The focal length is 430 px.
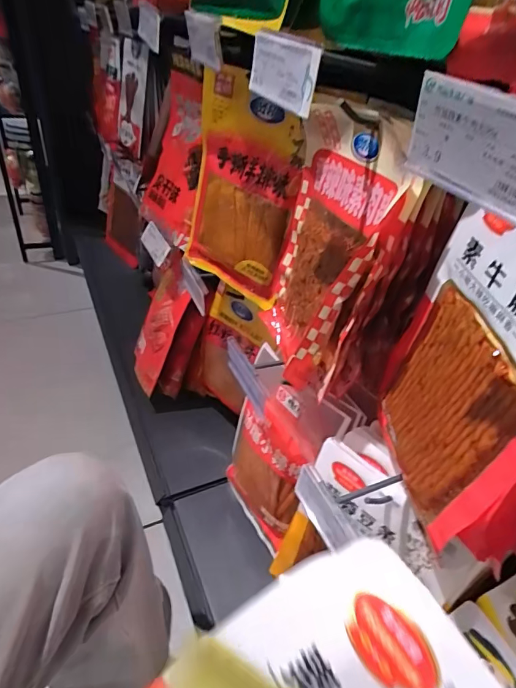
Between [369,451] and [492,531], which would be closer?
[492,531]

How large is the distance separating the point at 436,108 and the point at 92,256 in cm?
143.3

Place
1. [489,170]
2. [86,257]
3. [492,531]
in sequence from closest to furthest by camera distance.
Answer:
[489,170] < [492,531] < [86,257]

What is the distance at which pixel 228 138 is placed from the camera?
1.809ft

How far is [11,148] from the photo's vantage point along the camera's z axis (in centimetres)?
148.0

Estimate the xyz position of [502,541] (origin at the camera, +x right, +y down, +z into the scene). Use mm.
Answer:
(179, 144, 314)

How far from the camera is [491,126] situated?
180 mm

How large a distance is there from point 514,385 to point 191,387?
0.635 meters

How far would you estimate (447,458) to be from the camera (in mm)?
316

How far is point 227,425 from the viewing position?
0.800 metres

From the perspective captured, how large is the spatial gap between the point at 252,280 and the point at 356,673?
483 millimetres

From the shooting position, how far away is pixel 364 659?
17.0cm

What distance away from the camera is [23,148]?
1450 mm

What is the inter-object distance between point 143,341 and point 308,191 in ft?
1.678

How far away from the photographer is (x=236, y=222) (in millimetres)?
575

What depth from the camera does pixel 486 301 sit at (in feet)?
0.978

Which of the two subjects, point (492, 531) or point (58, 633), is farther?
point (58, 633)

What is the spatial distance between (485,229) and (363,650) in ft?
0.884

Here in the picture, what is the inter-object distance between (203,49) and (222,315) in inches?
14.45

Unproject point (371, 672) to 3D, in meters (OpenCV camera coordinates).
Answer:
(0.045, 0.130, 0.169)

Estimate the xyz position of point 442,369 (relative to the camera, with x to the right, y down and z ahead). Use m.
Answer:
(0.146, 0.020, 0.339)

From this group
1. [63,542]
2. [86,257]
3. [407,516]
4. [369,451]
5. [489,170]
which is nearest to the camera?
[489,170]

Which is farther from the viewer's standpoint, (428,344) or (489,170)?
(428,344)
